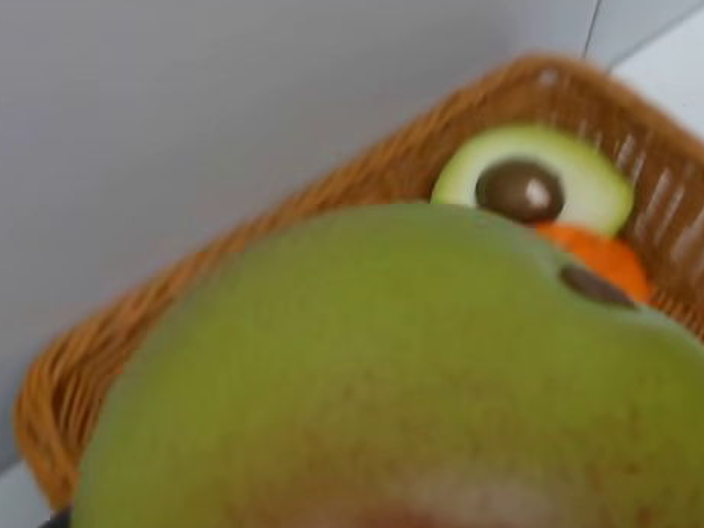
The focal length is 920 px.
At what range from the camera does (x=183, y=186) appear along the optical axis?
0.34 meters

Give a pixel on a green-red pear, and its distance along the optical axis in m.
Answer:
[428,429], 0.076 m

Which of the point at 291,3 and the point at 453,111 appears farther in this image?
the point at 453,111

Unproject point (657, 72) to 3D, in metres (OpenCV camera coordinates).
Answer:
(0.160, -0.100, 0.479)

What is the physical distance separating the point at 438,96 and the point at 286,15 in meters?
0.11

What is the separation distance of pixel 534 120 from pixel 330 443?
35.9 centimetres

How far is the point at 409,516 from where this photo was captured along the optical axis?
0.07 m

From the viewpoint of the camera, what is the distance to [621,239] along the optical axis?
40.8 cm

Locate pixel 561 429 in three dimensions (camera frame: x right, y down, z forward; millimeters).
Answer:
(18, 14, 76)

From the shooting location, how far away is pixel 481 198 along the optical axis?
0.38 meters

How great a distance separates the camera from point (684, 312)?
1.294 ft

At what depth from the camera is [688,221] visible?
381 millimetres

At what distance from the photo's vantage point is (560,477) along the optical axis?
0.07 metres

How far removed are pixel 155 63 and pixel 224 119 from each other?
0.04 m

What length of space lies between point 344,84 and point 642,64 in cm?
20.3

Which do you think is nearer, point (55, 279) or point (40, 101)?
point (40, 101)

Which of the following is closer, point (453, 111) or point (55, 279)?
point (55, 279)

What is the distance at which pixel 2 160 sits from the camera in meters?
0.28
